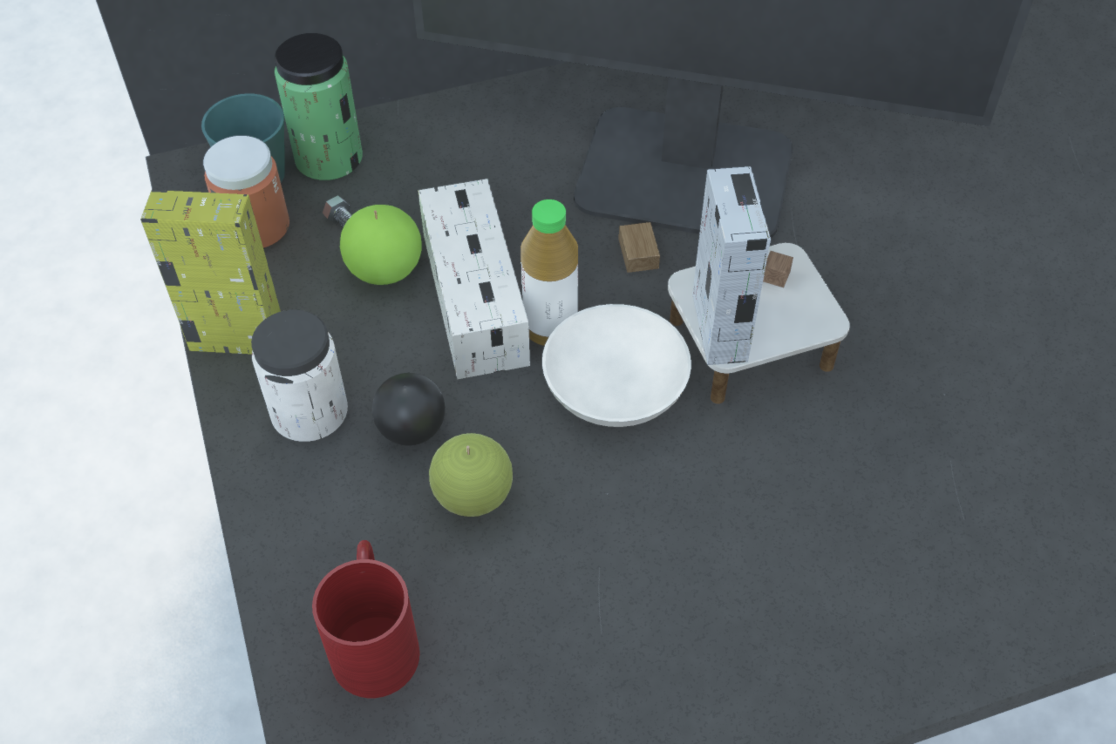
the block at <639, 247> camera depth: 1.3 metres
farther of point <196, 510> and point <425, 429>: Point <196, 510>
the box at <211, 267> → the block at <639, 247> length: 0.4 metres
the box at <211, 267> distance to camera: 1.1 metres
point <965, 84> distance from lens: 1.2 metres
farther object (point <670, 228> | the jar at <299, 375>): Point <670, 228>
distance camera to point <438, 426>: 1.2 metres
d(point <965, 84>, point <438, 426>): 0.6 metres
